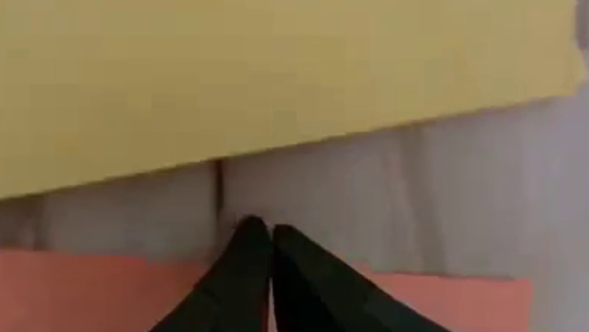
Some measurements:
### Find the depth of point (200, 25). Answer in a sentence.
The depth is 10.2 centimetres.

### Which one is more distant from the lens: point (124, 146) or point (236, 317)? Tell me briefly.
point (124, 146)

### dist point (34, 129) to point (124, 146)? Answer in a sentence.
They're about 1.8 centimetres apart.

### How far is point (232, 106) from where the picture was taken? Answer in a sentence.
Point (232, 106) sits about 10.5 centimetres away.

### distance camera point (34, 129)
Tell me briefly.
About 9.0 centimetres.

